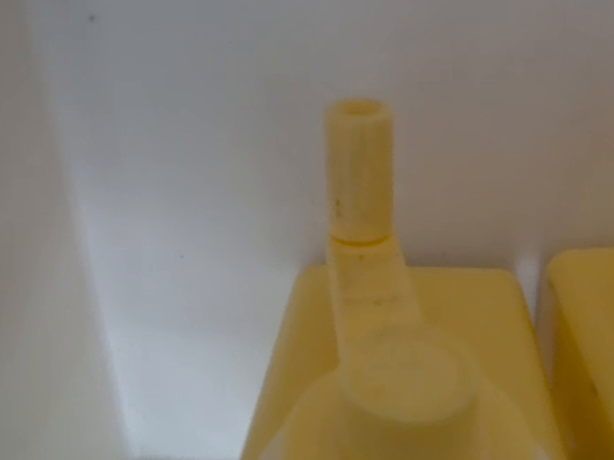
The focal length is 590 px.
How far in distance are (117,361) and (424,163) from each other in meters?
0.084

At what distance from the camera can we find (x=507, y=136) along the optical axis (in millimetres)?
113

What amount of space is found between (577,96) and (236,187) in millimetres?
69

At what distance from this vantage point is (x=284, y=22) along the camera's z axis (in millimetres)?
112

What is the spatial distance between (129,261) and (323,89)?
0.181ft

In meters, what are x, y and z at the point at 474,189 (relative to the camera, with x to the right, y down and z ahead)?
(0.035, -0.008, 0.118)

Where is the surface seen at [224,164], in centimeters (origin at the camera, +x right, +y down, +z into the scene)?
(-1.5, -1.2, 12.4)

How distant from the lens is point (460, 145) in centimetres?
11.5

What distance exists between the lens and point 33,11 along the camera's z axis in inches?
4.66

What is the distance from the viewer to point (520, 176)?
11.5cm

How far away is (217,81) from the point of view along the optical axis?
117mm

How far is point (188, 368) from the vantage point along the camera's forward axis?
0.144 m

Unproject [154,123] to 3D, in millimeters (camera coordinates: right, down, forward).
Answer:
(-28, -19, 123)

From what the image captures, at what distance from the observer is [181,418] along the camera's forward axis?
0.493 feet

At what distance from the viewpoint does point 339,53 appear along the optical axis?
0.367 feet

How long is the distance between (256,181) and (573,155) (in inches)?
2.51

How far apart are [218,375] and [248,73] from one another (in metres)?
0.066

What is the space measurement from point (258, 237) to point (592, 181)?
7.0 centimetres
